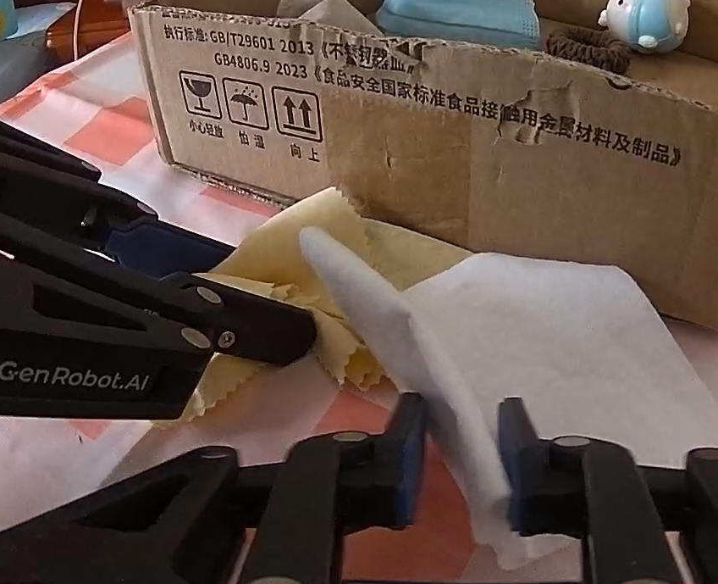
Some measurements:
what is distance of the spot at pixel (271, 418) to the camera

approximately 18 centimeters

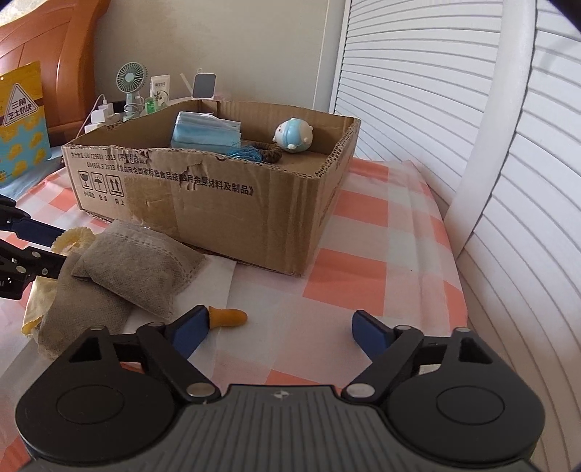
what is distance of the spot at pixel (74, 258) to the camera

approximately 15 centimeters

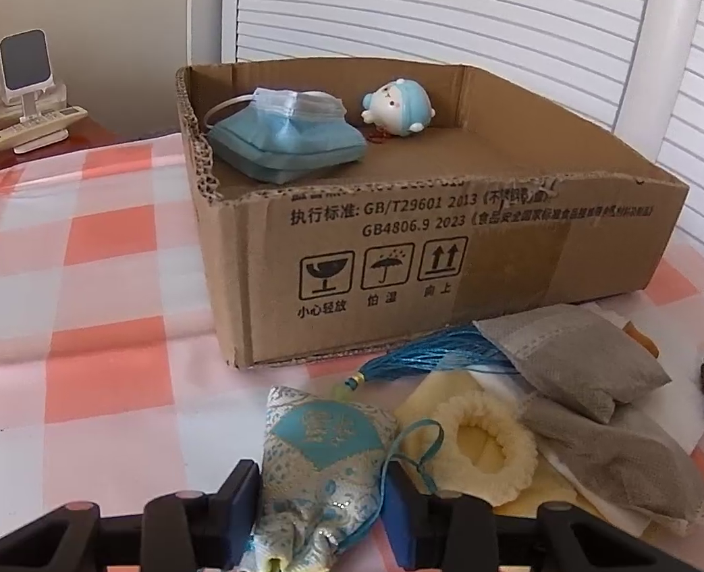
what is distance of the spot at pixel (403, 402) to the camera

approximately 19 centimeters

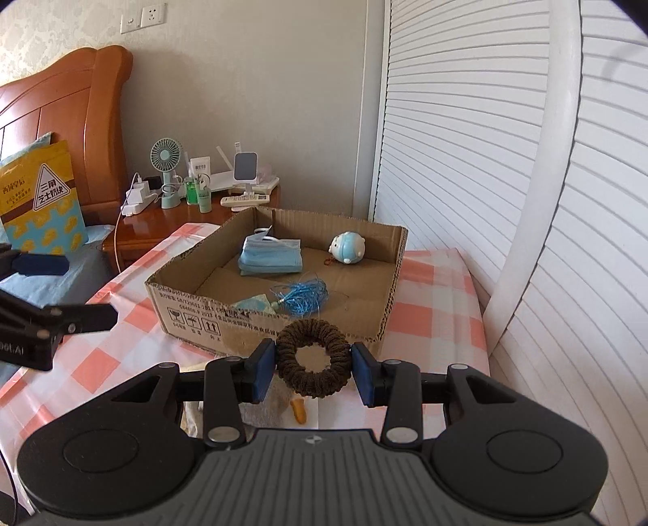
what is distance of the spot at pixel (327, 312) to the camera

approximately 35 centimeters

